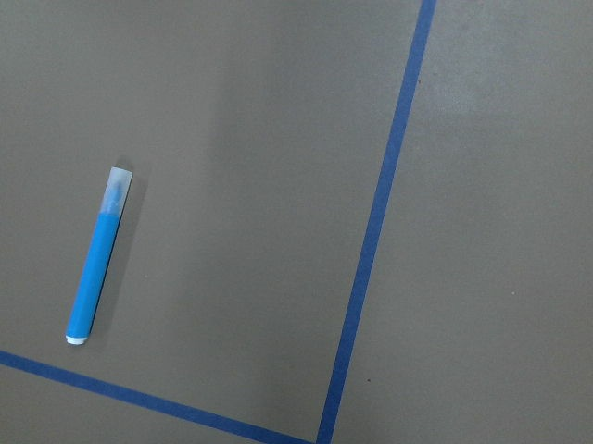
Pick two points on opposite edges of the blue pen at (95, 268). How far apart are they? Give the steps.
Actual span ≈ 13.3 cm
Edges: (74, 345), (123, 169)
Apparent span = sqrt((123 - 74)^2 + (345 - 169)^2) = 183 px
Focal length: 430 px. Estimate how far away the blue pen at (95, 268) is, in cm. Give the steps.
Depth = focal length * actual span / apparent span = 430 * 13.3 / 183 = 31.3 cm
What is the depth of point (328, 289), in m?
0.304
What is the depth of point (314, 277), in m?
0.306
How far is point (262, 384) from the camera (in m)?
0.305
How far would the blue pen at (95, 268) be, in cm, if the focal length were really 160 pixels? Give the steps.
Depth = focal length * actual span / apparent span = 160 * 13.3 / 183 = 11.6 cm
